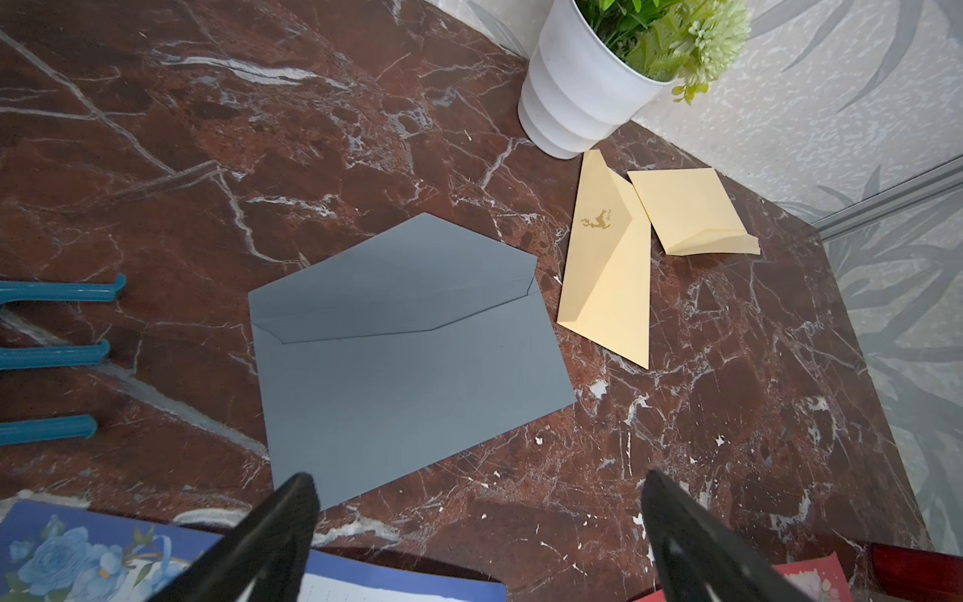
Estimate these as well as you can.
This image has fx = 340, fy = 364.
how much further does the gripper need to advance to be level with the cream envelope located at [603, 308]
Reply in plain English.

I'd say 232 mm.

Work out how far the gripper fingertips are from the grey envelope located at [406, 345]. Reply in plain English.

Around 154 mm, I'd say.

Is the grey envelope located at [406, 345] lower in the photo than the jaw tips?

No.

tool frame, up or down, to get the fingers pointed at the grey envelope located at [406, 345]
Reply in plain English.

In the gripper frame, the vertical direction toward the grey envelope located at [406, 345] is down.

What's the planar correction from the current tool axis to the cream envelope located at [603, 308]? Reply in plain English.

The gripper should go 122 mm right and 70 mm down.

